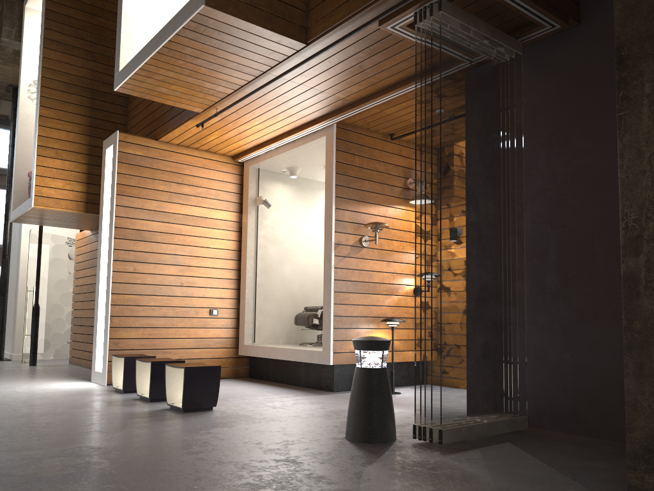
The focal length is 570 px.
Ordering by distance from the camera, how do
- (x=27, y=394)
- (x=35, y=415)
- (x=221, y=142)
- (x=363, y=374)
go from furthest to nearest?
(x=221, y=142) > (x=27, y=394) > (x=35, y=415) > (x=363, y=374)

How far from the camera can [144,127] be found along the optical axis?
7.60 m

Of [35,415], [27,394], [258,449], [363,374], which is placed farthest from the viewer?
[27,394]

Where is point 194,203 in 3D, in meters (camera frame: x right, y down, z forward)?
(-1.76, -0.93, 7.50)

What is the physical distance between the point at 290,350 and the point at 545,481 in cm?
418

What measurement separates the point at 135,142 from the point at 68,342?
5349mm

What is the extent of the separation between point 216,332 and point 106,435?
3.76m

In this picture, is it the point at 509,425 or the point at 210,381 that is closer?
the point at 509,425

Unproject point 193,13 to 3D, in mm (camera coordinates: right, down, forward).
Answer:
(-992, -1941, 4216)

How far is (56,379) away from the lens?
23.9 feet

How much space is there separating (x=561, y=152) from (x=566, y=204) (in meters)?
0.41

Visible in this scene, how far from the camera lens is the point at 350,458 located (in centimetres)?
331

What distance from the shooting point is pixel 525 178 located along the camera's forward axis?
15.0ft

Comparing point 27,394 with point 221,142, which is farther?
point 221,142

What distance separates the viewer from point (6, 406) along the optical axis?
4993 mm

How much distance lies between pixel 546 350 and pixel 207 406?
285 cm

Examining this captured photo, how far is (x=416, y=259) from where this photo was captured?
3872 millimetres

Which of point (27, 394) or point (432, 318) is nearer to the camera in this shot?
point (432, 318)

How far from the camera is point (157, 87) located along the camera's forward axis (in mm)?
5582

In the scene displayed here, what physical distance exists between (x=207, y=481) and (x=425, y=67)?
2983 millimetres

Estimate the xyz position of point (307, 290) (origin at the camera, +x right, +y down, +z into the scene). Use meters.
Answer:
(-0.29, 0.25, 8.34)

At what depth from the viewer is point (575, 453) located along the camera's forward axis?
3.52 meters

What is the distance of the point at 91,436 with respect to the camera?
378 cm
